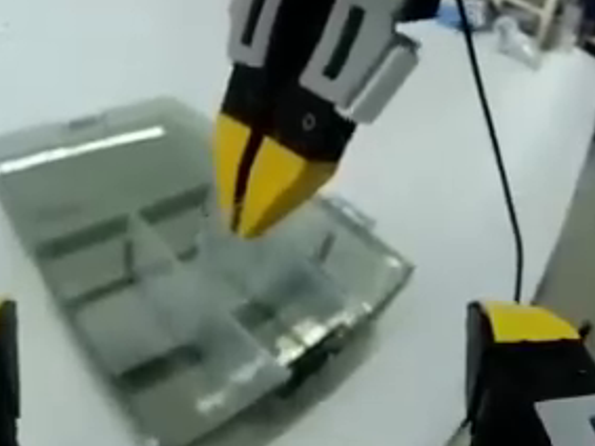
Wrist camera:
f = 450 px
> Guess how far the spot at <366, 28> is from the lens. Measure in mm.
137
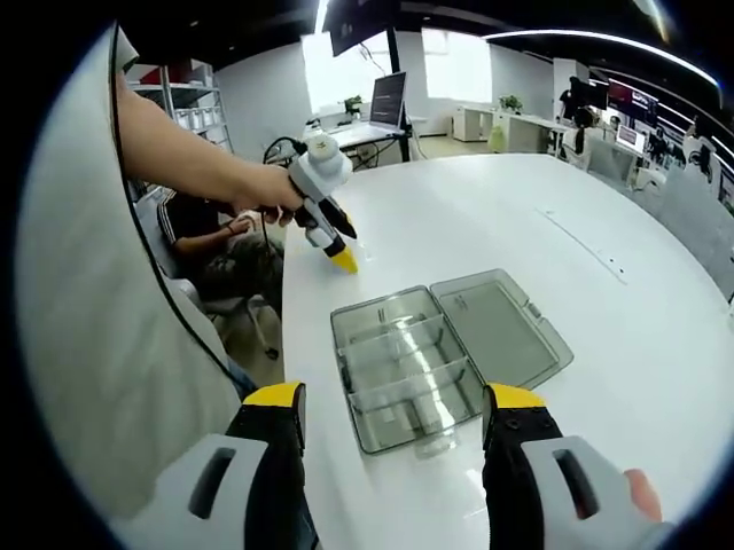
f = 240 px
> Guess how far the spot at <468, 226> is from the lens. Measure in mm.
454
